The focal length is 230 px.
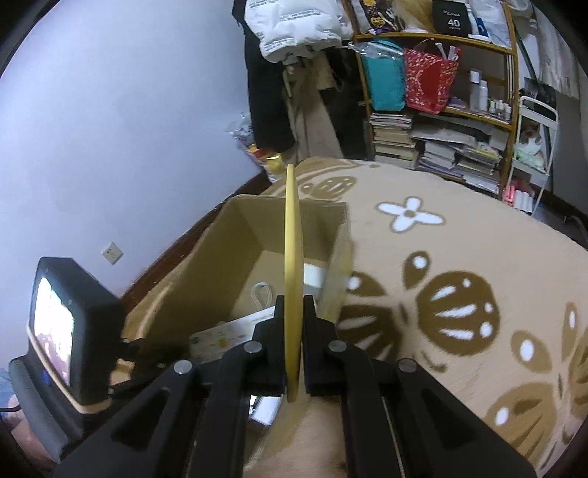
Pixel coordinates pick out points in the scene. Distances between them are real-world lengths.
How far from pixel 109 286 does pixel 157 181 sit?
589 mm

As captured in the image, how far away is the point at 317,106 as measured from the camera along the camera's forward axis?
0.89m

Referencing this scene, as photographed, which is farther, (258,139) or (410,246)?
(258,139)

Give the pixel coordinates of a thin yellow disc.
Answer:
(293,235)

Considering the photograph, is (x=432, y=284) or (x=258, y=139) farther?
(x=258, y=139)

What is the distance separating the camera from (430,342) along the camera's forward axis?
197 mm

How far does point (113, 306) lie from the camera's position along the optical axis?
81 mm

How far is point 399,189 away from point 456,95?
2.651 ft

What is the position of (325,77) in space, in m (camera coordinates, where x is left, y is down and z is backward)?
(-0.137, -0.745, -0.807)

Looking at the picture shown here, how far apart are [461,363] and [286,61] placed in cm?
103.8

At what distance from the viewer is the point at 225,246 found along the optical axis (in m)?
0.26

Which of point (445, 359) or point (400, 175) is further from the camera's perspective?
point (400, 175)

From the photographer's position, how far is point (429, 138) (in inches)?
30.83

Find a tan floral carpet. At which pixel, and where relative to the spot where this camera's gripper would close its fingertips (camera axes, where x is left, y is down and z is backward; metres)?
[459, 257], offset (-0.222, -0.018, -0.117)

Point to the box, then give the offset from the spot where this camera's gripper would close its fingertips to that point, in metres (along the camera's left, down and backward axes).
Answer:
(235, 254), offset (0.076, -0.023, -0.155)

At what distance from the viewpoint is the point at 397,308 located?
0.769ft

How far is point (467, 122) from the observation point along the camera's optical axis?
635 mm

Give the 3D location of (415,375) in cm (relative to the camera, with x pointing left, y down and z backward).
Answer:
(-3.9, 4.3, -5.7)

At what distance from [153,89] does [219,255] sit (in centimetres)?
96.5

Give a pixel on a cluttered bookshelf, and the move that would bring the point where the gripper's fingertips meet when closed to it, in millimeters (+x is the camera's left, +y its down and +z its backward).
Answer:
(441, 121), offset (-649, -575, -608)

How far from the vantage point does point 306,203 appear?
0.23 meters
